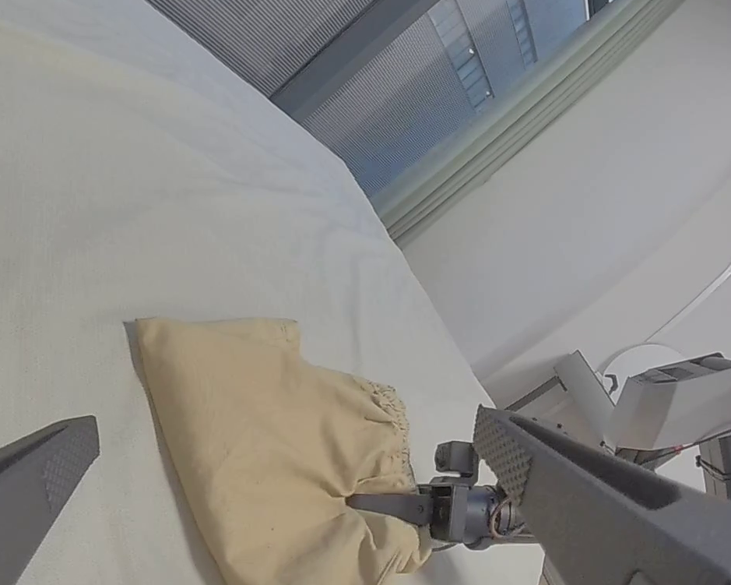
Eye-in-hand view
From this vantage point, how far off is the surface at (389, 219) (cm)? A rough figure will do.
202cm

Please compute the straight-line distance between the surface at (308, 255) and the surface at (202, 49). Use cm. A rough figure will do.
75cm

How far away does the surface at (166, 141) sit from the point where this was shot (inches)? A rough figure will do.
17in

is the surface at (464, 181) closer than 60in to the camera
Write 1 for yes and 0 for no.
0

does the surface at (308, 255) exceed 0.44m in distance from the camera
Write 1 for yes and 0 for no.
1

